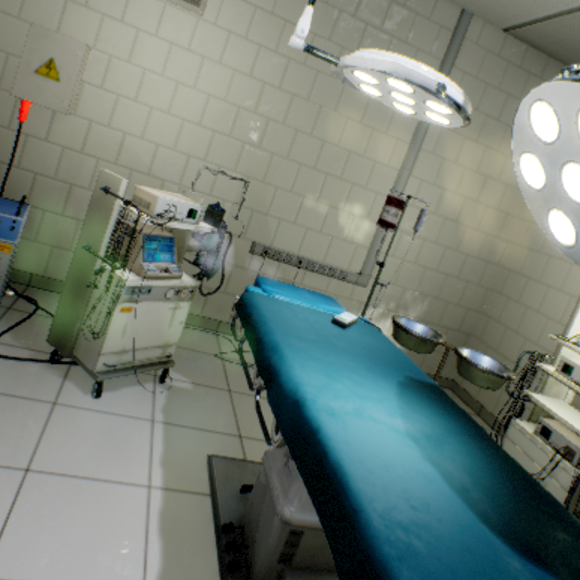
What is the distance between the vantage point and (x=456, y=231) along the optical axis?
4486mm

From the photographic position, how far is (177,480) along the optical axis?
2.34m

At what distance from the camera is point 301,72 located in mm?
3679

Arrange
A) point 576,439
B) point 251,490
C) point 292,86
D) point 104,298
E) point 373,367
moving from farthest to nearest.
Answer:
point 292,86 → point 576,439 → point 104,298 → point 251,490 → point 373,367

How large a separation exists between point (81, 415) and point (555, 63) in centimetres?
472

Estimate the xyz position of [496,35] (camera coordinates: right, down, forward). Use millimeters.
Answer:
(1822, -2249, 3958)

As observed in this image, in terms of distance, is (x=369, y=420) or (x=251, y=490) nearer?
(x=369, y=420)

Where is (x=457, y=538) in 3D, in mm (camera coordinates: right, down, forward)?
(361, 524, 1101)

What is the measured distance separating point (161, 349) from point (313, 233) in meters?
1.75

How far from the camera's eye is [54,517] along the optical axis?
1.92 metres

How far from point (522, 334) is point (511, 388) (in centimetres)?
48

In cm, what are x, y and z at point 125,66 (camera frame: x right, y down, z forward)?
(-122, -166, 337)

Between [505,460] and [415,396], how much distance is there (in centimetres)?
36

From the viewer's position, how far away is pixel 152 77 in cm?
344

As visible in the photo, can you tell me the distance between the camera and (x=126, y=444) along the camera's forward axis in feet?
8.02

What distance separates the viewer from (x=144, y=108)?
11.5 feet

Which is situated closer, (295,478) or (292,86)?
(295,478)

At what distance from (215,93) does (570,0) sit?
2.63 metres

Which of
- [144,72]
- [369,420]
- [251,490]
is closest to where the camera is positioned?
[369,420]

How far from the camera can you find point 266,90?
3660 millimetres

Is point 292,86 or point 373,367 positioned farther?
point 292,86

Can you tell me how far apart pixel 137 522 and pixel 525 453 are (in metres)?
2.46

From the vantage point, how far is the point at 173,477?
2.35 meters
